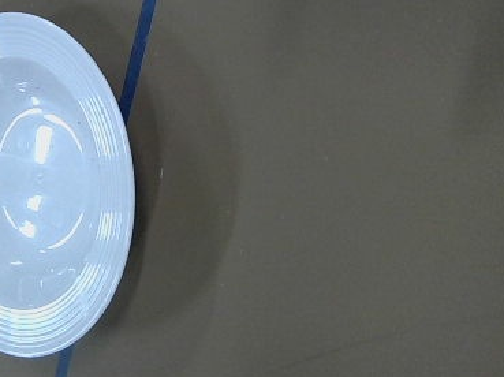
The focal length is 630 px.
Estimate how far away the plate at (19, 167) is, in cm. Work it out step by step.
Physical size ~ 21.7 cm
Edges: (20, 14), (20, 355)
Size in pixels = 355 - 14 = 341 px
Depth = focal length * physical size / size in pixels = 630 * 21.7 / 341 = 40.1 cm
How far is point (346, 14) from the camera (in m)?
0.309
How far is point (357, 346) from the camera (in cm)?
30.7
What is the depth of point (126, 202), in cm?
34.9
